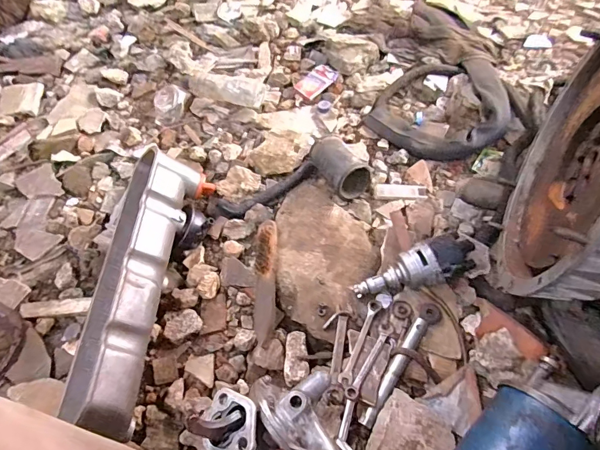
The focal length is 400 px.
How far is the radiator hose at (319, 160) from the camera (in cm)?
79.6
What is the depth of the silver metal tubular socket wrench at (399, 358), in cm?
60.3
